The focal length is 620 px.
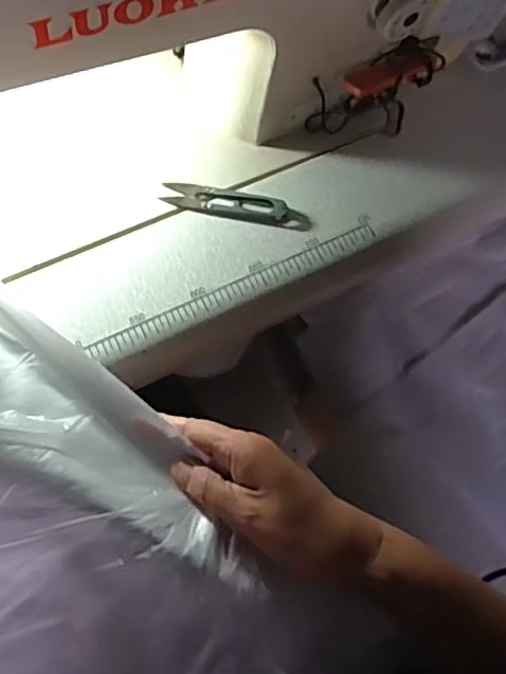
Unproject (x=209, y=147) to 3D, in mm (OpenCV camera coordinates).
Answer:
(-39, -163, 509)

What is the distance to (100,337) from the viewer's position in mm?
449

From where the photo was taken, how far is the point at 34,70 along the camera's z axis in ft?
1.052

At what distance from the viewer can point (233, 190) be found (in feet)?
1.636

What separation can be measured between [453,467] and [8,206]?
53.6 cm

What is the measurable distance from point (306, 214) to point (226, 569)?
27.4 cm

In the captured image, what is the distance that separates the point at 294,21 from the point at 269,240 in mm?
167

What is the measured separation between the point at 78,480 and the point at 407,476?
0.491m

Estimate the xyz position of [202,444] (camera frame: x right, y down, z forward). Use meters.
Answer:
(-0.034, 0.063, 0.394)

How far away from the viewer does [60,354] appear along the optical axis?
1.359 feet

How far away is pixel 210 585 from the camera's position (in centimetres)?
37.7

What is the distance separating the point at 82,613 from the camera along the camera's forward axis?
389 mm

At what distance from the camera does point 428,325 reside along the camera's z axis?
0.732 m

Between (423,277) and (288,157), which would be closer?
(288,157)

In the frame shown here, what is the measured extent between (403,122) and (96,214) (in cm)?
29.1

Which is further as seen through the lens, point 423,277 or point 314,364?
point 314,364

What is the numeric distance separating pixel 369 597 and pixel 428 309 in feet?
1.291

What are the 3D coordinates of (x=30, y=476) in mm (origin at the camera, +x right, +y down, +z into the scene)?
(-138, 83, 378)

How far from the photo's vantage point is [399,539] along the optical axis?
39.1cm

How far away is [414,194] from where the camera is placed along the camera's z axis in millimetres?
535

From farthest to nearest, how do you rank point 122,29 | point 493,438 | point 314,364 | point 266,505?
point 314,364 > point 493,438 > point 266,505 > point 122,29

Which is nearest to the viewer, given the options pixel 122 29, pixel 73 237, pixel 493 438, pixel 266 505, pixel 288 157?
pixel 122 29

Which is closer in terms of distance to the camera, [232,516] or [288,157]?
[232,516]
